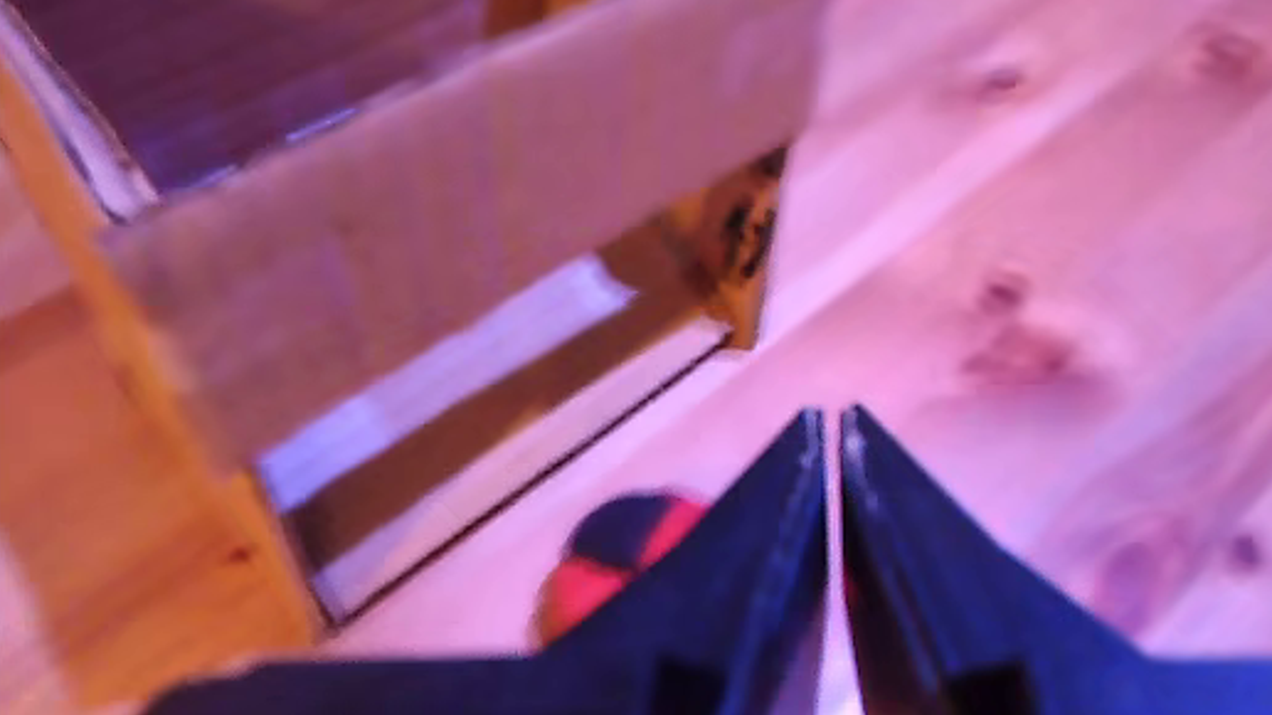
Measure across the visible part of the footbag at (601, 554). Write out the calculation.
Actual size ≈ 4.6 cm
Edge pixels: (536, 607), (678, 493)
Apparent size = sqrt((678 - 536)^2 + (607 - 493)^2) = 182 px
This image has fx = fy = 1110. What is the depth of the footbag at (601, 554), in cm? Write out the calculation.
Distance = focal length * actual size / apparent size = 1110 * 4.6 / 182 = 28.1 cm
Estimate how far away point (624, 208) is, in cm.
25.9
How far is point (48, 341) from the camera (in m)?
0.336
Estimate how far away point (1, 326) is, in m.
0.338
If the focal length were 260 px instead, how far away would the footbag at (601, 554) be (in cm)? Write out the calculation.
Distance = focal length * actual size / apparent size = 260 * 4.6 / 182 = 6.6 cm
